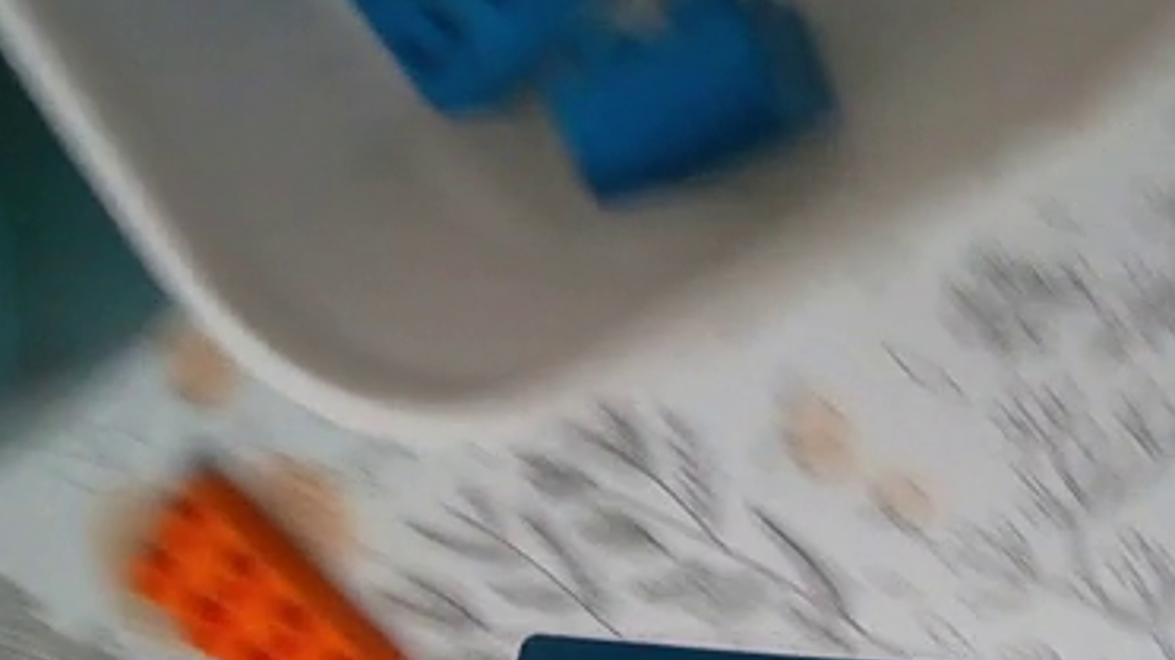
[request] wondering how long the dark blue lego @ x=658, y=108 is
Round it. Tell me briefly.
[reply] That's around 4 cm.
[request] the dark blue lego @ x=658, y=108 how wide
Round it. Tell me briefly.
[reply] It's about 2 cm across.
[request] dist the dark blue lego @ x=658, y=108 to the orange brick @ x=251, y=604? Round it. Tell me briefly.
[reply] Somewhere around 15 cm.
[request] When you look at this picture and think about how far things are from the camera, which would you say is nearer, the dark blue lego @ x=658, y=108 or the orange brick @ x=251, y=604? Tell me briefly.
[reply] That would be the dark blue lego.
